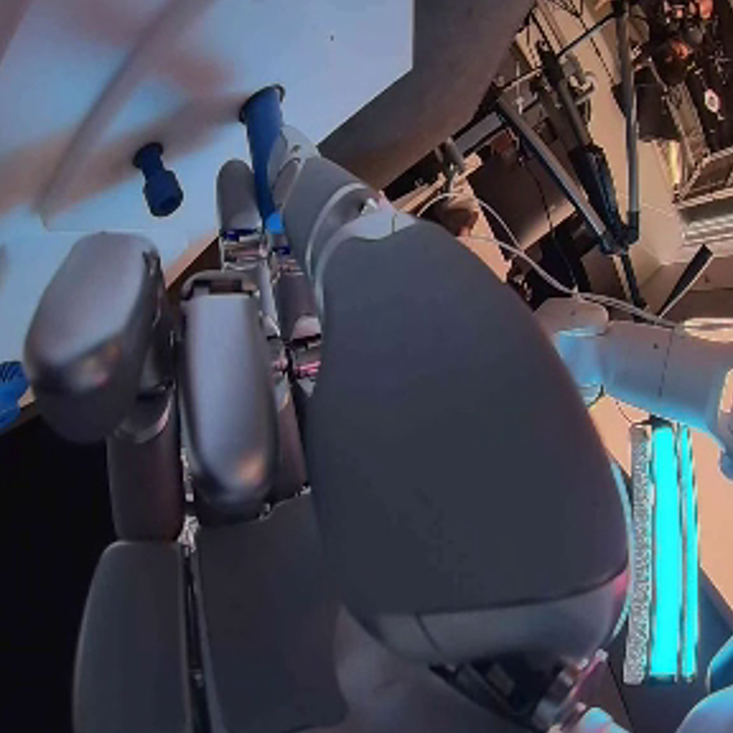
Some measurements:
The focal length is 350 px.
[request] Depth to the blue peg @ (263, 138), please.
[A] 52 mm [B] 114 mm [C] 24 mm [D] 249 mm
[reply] B
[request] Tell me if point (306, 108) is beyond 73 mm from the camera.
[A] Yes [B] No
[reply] A
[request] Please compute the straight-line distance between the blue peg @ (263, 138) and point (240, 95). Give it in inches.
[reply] 0.7 in.
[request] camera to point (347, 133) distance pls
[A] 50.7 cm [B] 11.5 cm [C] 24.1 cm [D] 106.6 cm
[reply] C
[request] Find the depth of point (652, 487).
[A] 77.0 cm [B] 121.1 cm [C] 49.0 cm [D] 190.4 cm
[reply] C
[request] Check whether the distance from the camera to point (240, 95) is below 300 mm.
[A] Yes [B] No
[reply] A
